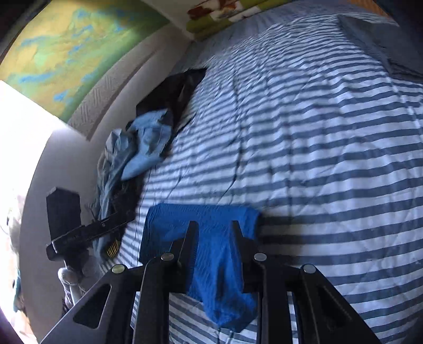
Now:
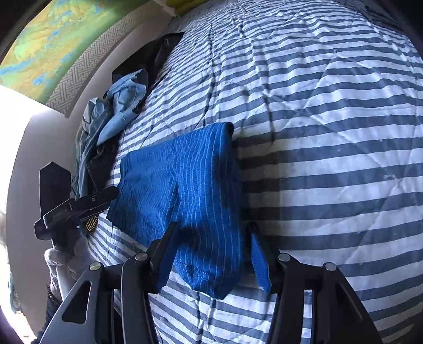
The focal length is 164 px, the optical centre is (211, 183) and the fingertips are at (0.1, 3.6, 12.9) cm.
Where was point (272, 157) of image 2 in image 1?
[286, 237]
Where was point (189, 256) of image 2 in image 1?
[217, 304]
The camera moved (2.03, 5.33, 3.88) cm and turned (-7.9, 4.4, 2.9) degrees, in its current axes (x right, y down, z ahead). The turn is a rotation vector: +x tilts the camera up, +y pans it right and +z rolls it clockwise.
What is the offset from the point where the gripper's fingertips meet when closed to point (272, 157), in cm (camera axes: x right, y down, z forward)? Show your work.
Same point in image 1: (286, 237)
Lens distortion: too large to triangulate
Depth ≈ 12.5 cm
Right of the camera ≈ 4.9 cm
Down from the camera ≈ -2.1 cm
From the fingertips = (right, down, depth) − fingertips = (4.9, -2.1, 12.5) − (0.1, 3.6, 12.9) = (4.8, -5.7, -0.4) cm
If I closed now, would that point be between the fingertips? no
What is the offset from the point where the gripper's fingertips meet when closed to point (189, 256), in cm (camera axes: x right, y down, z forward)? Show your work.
Same point in image 1: (217, 304)
Lens distortion: too large to triangulate
Depth ≈ 11.5 cm
Right of the camera ≈ -1.7 cm
Down from the camera ≈ 5.5 cm
From the fingertips = (right, down, depth) − fingertips = (-1.7, 5.5, 11.5) − (0.1, 3.6, 12.9) = (-1.8, 1.9, -1.4) cm
If I closed now, would that point be between the fingertips? maybe
